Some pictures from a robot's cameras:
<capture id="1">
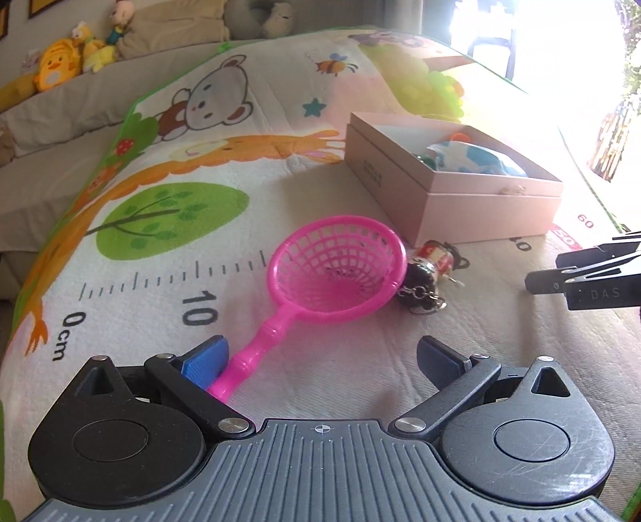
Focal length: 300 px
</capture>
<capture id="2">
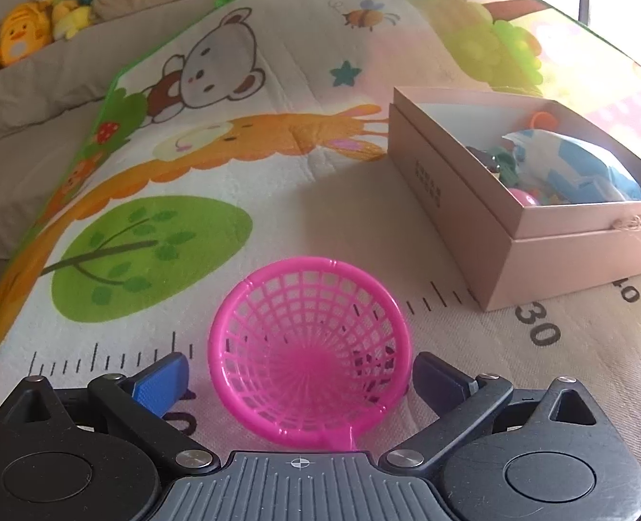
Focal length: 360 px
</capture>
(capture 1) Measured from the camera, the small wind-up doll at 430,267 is 17.8 centimeters away.
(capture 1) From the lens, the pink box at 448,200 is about 21.4 centimeters away.
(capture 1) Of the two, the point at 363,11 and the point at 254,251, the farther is the point at 363,11.
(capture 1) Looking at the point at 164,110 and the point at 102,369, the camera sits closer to the point at 102,369.
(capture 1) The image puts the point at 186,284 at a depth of 19.4 centimeters.
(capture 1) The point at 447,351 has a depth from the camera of 10.7 centimeters.
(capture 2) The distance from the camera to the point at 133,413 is 7.3 centimeters.
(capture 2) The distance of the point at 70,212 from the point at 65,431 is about 33.6 centimeters.
